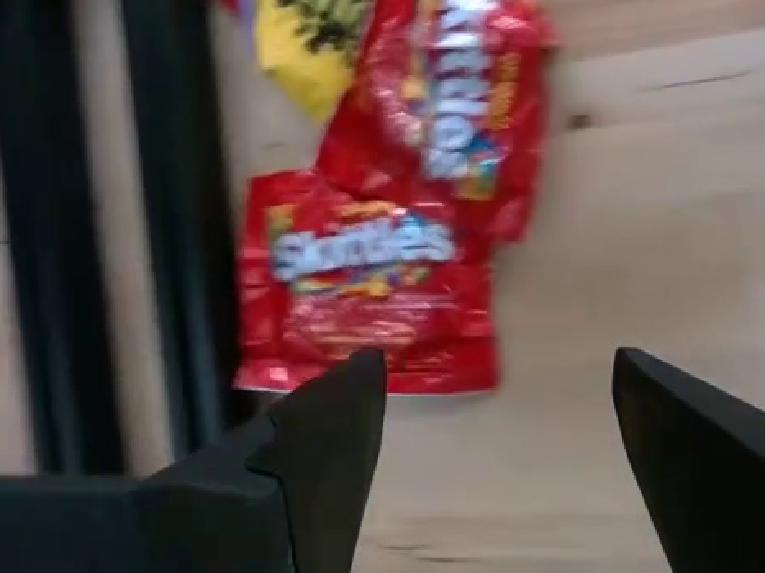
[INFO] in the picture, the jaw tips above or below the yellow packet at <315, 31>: Below
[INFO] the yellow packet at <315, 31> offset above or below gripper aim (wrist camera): Up by 7.1 centimeters
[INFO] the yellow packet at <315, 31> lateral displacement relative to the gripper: Left by 5.0 centimeters
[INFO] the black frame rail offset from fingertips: Left by 9.9 centimeters, then up by 1.9 centimeters, then forward by 6.8 centimeters
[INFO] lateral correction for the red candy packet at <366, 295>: Left
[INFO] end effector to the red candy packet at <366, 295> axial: 4.5 centimeters
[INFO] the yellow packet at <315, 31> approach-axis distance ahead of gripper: 6.4 centimeters
